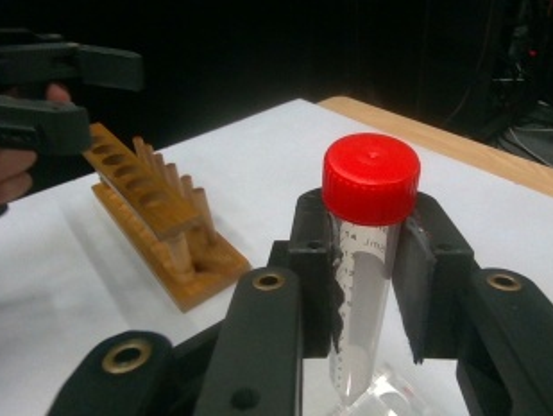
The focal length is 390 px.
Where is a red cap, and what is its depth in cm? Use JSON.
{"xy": [371, 164], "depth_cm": 7.1}
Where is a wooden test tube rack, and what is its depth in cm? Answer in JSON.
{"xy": [156, 205], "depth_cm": 30.2}
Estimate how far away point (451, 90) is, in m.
1.54
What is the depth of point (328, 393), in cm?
25.8
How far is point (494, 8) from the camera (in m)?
1.33
